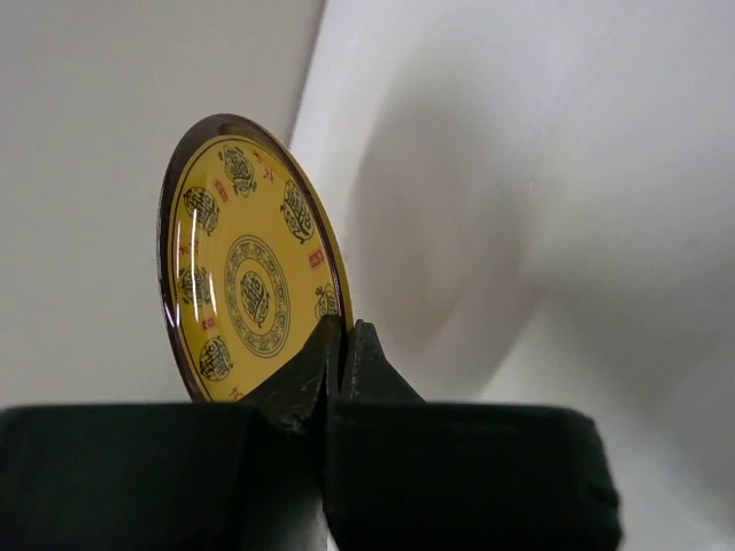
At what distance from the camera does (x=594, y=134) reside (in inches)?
5.19

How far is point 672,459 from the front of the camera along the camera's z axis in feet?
0.370

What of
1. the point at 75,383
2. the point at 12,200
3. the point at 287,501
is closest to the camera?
the point at 287,501

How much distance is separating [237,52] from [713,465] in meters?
0.351

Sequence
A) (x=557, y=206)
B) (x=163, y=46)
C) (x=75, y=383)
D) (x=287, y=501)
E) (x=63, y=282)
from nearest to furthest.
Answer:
(x=287, y=501), (x=557, y=206), (x=163, y=46), (x=63, y=282), (x=75, y=383)

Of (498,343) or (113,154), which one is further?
(113,154)

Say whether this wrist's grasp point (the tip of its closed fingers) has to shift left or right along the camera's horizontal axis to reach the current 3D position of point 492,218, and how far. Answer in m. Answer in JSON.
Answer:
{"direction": "right", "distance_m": 0.053}

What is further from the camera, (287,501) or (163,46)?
(163,46)

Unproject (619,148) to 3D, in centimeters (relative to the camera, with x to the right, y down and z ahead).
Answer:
(7.1, -3.7, 12.5)

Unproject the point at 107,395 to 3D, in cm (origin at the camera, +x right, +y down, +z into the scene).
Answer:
(-29.5, 13.1, 50.8)

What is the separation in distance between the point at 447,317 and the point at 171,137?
0.274m

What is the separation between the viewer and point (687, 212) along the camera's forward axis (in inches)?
4.34

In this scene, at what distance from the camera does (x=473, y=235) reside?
0.176 meters

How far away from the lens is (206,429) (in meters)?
0.034

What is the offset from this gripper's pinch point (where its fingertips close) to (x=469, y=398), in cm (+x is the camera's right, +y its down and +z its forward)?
(4.6, 3.1, 2.9)

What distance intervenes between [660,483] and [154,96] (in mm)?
362

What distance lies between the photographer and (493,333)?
0.550ft

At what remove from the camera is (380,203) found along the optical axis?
239 mm

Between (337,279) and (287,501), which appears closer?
(287,501)

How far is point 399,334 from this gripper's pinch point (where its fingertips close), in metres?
0.077

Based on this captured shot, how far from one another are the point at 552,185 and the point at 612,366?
0.059 meters

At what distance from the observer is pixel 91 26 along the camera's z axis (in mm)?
283

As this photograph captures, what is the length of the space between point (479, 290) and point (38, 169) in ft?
1.091

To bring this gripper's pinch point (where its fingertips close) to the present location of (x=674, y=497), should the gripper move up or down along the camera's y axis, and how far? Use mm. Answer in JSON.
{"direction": "down", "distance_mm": 38}

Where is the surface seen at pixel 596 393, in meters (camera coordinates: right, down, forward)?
(0.067, 0.033, 0.131)

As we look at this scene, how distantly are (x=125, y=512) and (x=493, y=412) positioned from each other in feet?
0.086

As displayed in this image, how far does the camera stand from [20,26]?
27.1 centimetres
